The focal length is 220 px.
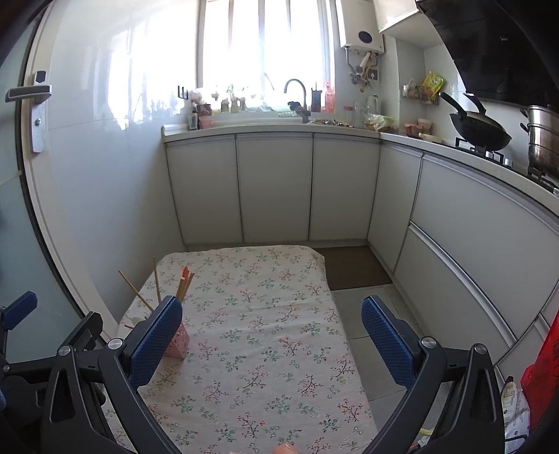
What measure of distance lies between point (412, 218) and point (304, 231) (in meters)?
0.65

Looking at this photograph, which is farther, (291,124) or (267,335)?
(291,124)

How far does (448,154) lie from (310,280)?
679 mm

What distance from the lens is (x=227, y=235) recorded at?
4.283 feet

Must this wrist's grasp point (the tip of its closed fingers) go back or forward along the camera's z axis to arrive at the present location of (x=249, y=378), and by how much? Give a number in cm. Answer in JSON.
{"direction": "forward", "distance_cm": 26.7}

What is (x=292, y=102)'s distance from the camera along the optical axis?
126.8 centimetres

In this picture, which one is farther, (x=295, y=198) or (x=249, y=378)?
(x=295, y=198)

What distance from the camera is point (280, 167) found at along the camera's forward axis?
1112mm

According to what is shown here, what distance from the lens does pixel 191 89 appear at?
126.3 cm

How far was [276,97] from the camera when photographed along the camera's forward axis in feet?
4.15

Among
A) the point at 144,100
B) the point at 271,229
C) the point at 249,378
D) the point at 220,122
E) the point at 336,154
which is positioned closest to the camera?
the point at 249,378

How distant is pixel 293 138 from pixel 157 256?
0.93 metres

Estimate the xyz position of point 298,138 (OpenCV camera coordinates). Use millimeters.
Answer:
(130, -507, 1036)

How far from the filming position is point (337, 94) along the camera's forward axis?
135.4 cm

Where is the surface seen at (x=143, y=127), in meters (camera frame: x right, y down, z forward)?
(-0.602, -0.504, 0.767)

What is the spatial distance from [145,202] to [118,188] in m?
0.22

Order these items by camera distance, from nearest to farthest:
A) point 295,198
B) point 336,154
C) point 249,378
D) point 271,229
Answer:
point 249,378 → point 336,154 → point 295,198 → point 271,229

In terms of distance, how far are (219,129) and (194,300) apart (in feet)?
2.75

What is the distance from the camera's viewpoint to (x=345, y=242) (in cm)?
138.1

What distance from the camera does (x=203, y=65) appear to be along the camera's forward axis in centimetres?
128.4

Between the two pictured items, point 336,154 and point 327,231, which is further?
point 327,231

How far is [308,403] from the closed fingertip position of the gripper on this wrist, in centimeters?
38.1

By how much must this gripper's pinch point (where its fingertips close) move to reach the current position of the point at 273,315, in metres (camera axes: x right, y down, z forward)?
(-0.002, 0.183, 0.431)

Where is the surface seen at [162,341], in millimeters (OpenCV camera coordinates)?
(-55, 52, 86)

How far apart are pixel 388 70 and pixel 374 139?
76.1 cm

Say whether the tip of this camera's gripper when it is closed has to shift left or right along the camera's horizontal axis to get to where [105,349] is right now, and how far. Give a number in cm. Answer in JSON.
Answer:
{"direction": "left", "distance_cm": 6.9}

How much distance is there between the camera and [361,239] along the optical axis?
1.36 m
